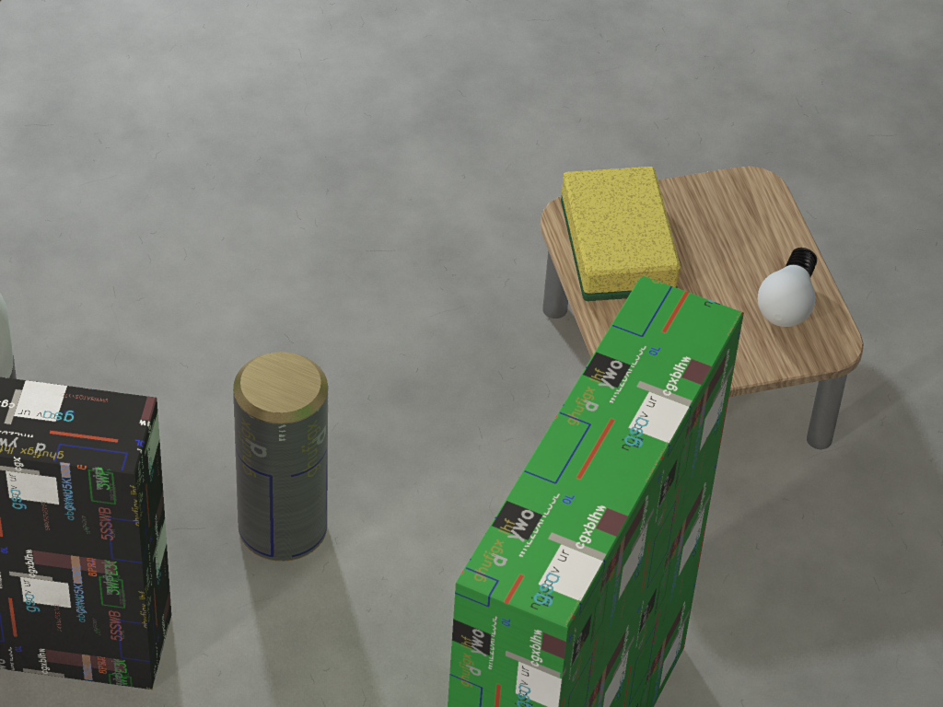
Seen from the camera, the sponge near (618, 230) lies at a depth of 160 centimetres.
The camera is separated from the bulb near (789, 290) by 156 centimetres.
Going straight from the surface at (742, 73) to the bulb near (789, 290) covers 35 centimetres.
The estimated depth of the surface at (159, 550) from the camera is 146 centimetres.
The estimated distance from the sponge near (618, 230) to the surface at (294, 301) is 23 centimetres.
From where the picture was taken, the box near (604, 521) is about 122 centimetres away.
